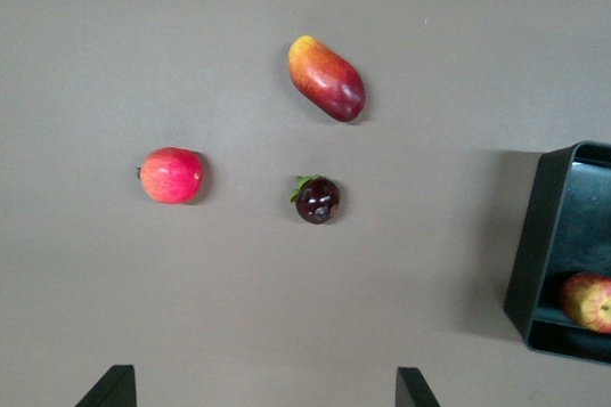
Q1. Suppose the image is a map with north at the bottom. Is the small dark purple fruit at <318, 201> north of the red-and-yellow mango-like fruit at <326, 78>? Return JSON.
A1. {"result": "yes"}

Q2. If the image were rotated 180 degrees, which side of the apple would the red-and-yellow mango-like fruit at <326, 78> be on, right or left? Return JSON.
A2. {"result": "right"}

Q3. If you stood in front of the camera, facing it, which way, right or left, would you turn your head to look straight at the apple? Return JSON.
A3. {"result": "left"}

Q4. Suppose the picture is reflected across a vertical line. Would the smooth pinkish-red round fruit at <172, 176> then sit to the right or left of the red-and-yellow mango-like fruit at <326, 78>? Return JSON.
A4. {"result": "right"}

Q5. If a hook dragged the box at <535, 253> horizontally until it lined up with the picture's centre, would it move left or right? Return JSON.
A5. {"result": "left"}

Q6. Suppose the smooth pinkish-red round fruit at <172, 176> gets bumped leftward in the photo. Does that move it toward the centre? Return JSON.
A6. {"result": "no"}

